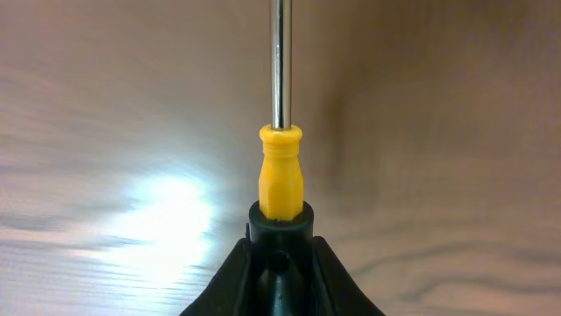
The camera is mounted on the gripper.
Give me the range from the camera to the point at [343, 201]. A rough figure will do.

16 centimetres

I need the actual distance from the point at [361, 85] to the point at [392, 104], not the on-screen one. A rough figure will do.

2 centimetres

So how far away from us is the point at [96, 127] in this picture? A rough figure will do.

15 centimetres

Does the point at [221, 99] lie beyond 7 centimetres of the camera?

yes

